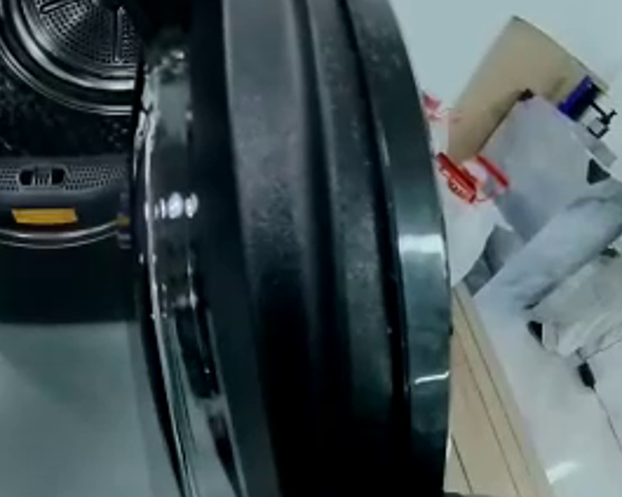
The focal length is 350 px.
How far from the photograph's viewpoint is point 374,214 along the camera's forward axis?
8.1cm

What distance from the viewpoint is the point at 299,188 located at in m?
0.085

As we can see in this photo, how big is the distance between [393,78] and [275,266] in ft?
0.178

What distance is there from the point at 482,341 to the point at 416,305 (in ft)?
4.348

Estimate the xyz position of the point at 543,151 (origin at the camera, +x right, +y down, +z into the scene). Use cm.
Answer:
(79.3, -38.7, 109.6)

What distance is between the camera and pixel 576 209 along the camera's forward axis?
0.995 metres

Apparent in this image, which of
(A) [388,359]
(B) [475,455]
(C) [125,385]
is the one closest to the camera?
(A) [388,359]

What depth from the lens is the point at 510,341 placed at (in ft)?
4.384

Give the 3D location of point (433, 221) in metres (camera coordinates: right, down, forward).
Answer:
(0.028, -0.007, 0.079)

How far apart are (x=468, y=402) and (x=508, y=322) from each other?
2.093ft

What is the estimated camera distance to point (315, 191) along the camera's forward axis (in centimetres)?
8.4

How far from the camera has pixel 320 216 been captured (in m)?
0.083

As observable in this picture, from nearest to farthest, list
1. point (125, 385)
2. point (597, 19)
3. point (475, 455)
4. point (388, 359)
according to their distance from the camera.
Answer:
point (388, 359) → point (125, 385) → point (475, 455) → point (597, 19)

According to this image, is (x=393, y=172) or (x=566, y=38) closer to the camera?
(x=393, y=172)

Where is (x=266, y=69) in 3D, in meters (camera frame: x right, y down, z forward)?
(-0.012, -0.045, 0.090)

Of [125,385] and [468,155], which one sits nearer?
[125,385]

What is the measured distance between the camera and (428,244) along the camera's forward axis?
78mm

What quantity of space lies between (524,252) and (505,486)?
0.837 m

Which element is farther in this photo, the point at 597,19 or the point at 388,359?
the point at 597,19

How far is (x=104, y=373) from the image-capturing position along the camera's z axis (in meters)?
0.663

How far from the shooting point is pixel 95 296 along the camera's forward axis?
0.659 m

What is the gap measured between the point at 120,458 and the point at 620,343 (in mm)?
2523

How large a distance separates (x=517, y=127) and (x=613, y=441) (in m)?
1.523
